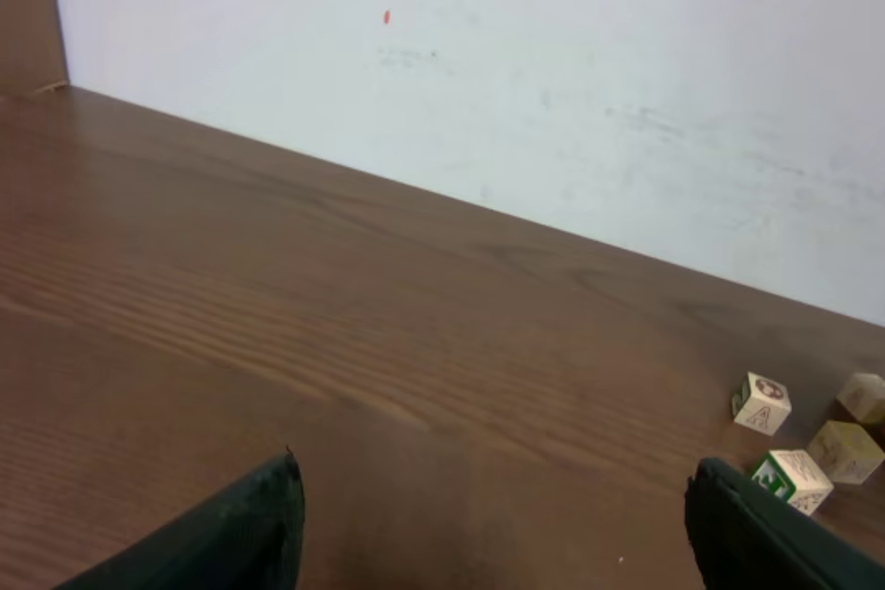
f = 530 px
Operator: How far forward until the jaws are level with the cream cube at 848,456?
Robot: I'd say 20.4 cm.
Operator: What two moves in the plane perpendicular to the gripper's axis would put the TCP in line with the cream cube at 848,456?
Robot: To center the cream cube at 848,456 on the tool axis, the gripper moves 23.8 cm right and 18.4 cm down.
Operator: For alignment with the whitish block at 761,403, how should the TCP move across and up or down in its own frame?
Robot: It's 19.0 cm right and 16.6 cm down in the gripper's frame.
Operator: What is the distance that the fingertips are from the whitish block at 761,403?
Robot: Distance is 34.8 cm.
